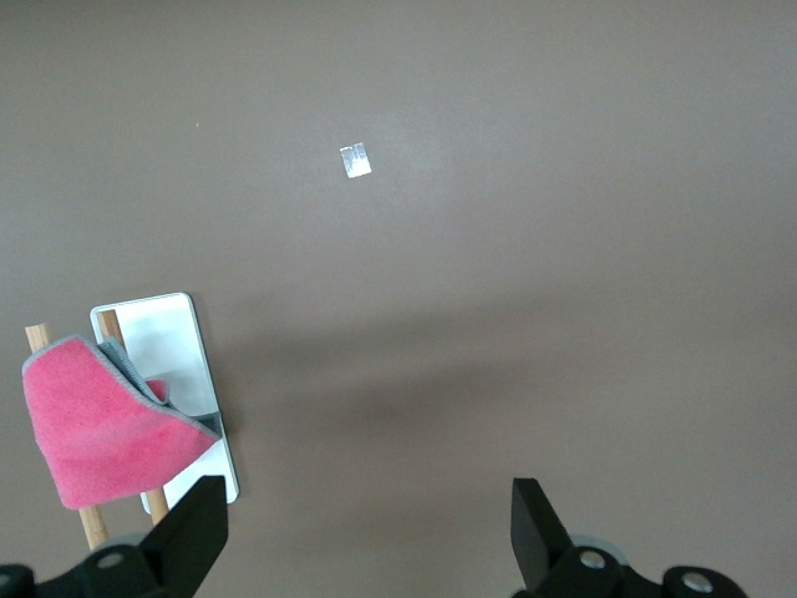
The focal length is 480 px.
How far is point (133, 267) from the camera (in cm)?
50.1
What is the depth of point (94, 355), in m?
0.39
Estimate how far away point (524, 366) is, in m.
0.52
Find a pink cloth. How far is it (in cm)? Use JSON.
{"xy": [112, 445], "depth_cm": 40.0}
